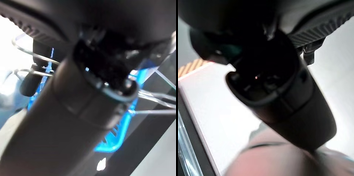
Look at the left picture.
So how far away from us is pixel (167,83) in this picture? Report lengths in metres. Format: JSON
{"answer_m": 0.535}
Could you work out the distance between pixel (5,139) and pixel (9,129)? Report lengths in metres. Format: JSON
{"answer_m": 0.041}
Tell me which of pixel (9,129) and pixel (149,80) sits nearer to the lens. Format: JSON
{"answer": "pixel (9,129)"}
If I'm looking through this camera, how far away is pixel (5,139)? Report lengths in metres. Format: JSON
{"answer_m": 0.393}
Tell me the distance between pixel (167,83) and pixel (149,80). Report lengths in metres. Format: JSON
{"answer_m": 0.112}
